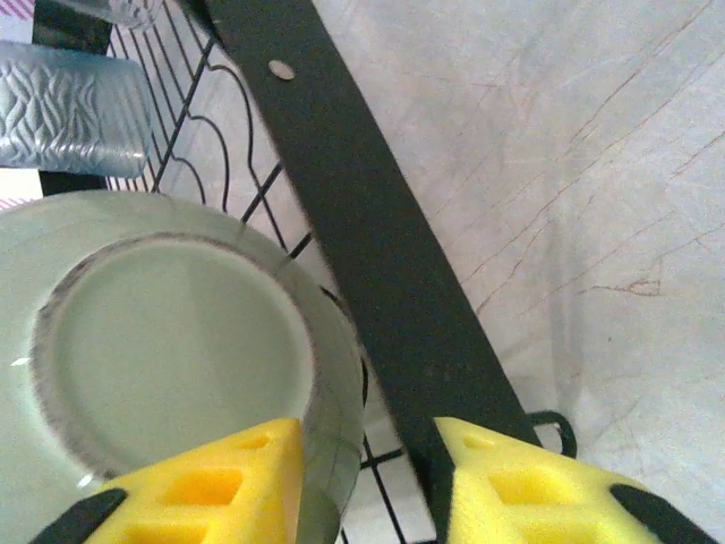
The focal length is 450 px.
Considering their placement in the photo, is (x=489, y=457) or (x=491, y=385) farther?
(x=491, y=385)

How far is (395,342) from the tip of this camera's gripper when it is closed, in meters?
0.024

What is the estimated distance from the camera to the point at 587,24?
0.123m

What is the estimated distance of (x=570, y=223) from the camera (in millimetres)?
131

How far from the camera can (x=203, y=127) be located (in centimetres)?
25.1

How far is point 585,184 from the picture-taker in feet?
0.417

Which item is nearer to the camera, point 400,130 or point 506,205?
point 506,205

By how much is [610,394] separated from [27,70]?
1.119 feet

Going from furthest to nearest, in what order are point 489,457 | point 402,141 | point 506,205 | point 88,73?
1. point 88,73
2. point 402,141
3. point 506,205
4. point 489,457

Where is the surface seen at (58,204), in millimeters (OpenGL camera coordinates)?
(-81, 19, -120)

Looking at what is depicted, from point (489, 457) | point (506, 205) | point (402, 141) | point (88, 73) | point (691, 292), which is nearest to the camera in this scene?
point (489, 457)

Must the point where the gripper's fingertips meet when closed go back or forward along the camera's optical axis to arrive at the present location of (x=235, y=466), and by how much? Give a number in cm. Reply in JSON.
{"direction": "back", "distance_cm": 2.2}

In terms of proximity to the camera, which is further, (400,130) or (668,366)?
(400,130)

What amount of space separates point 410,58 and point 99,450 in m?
0.159

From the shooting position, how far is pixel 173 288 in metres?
0.118

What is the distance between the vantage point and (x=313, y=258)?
195mm

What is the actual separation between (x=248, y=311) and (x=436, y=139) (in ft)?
0.303

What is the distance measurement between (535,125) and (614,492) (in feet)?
0.354

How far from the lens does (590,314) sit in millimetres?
130

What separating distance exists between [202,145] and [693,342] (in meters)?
0.243

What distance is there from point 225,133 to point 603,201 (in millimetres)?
184

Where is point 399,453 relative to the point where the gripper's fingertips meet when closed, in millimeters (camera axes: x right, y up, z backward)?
(17, -43, -99)

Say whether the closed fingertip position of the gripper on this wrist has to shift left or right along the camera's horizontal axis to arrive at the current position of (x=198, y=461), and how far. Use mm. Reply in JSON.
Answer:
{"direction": "left", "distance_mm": 27}

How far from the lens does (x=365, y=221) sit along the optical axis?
121 millimetres

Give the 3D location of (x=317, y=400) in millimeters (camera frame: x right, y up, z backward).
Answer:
(-11, -35, -123)

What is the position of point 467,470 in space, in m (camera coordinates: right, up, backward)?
(0.017, -0.030, -0.068)

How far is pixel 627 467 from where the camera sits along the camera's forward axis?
12.6cm
